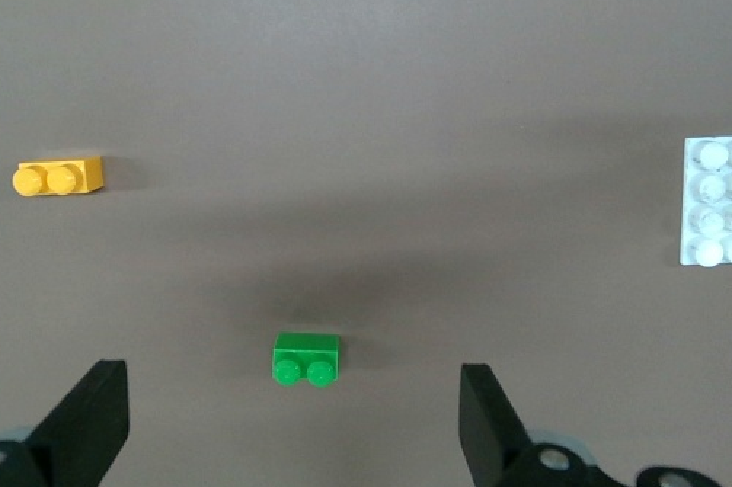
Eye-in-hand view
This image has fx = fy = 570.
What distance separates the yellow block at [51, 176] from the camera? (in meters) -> 0.505
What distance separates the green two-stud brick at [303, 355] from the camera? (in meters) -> 0.537
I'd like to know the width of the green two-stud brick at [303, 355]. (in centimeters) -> 4.4
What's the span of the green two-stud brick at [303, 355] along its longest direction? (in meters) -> 0.062
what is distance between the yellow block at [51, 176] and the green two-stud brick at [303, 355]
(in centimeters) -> 28.5
